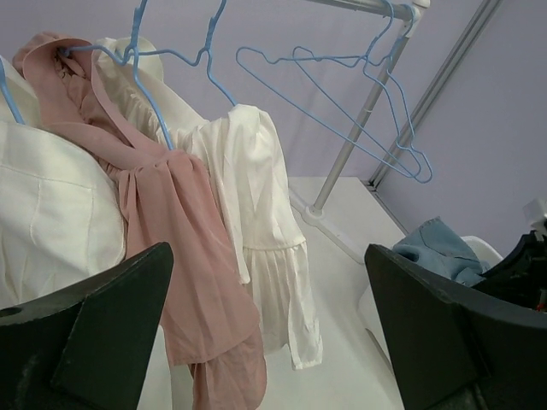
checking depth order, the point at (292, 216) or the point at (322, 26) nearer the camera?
The point at (292, 216)
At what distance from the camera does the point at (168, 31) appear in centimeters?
60.2 cm
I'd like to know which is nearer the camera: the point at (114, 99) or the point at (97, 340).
The point at (97, 340)
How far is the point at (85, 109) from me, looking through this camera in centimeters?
35.1 cm
